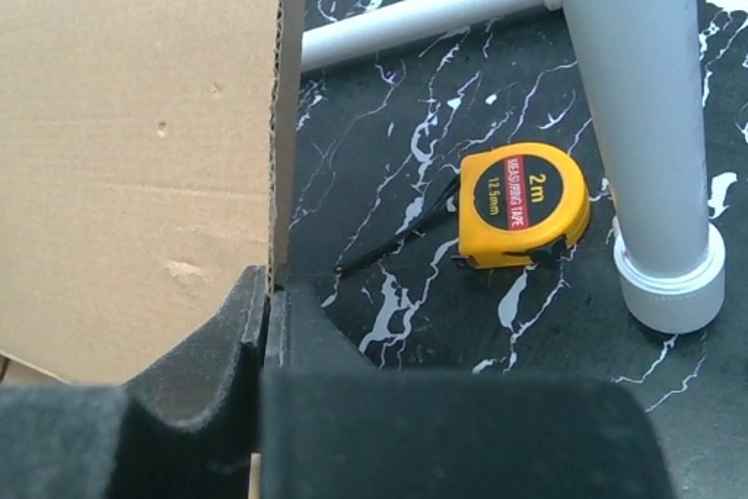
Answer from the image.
Operator: If an object at the centre and the box at <53, 210> were listed from right to left, would the box at <53, 210> be listed after or before the centre object?
Robot: after
Operator: Would the right arm have the shorter reach to the tape measure at <525, 212>, if arms stood at the photo's left and right edges?
Robot: yes
Operator: Is more or less of the box at <53, 210> found on the photo's left half than on its right half?
Robot: more
